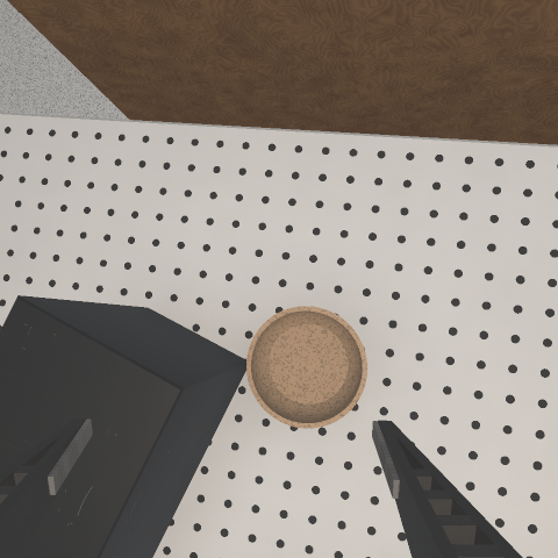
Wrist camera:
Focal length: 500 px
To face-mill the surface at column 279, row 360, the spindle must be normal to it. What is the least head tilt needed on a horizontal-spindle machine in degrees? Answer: 90 degrees.
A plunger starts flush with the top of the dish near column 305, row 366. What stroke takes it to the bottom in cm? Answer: 1.8 cm.
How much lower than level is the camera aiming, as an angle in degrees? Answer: 81 degrees.
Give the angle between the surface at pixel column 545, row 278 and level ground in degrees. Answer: 0 degrees.
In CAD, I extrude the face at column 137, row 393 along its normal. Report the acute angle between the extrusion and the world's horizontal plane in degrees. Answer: 90 degrees.
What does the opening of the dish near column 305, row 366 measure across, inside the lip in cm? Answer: 5.5 cm.
